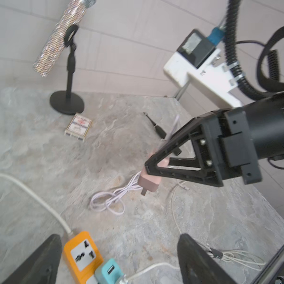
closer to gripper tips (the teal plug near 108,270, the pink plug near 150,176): The pink plug
